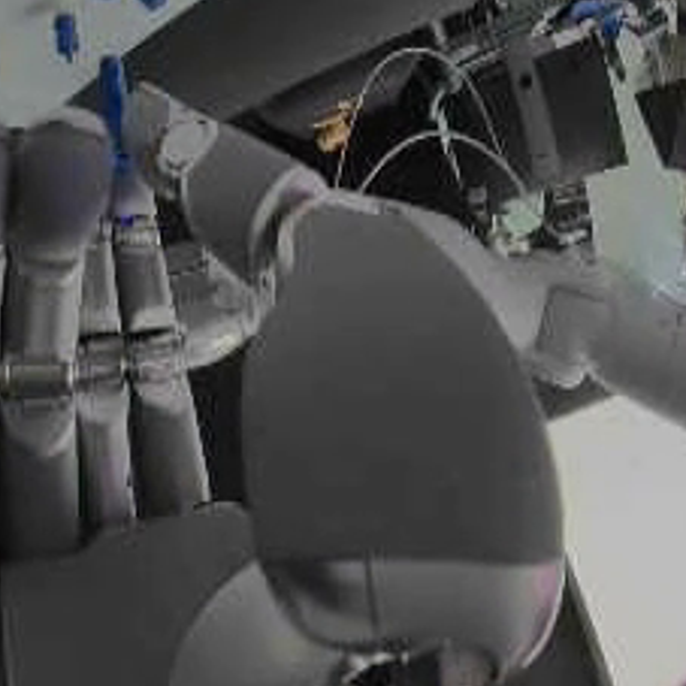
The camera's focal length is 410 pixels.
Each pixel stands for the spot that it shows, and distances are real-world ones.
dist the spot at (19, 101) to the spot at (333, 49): 429 mm.
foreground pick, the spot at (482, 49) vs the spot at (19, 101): The spot at (19, 101).
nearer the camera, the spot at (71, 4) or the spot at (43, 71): The spot at (71, 4).
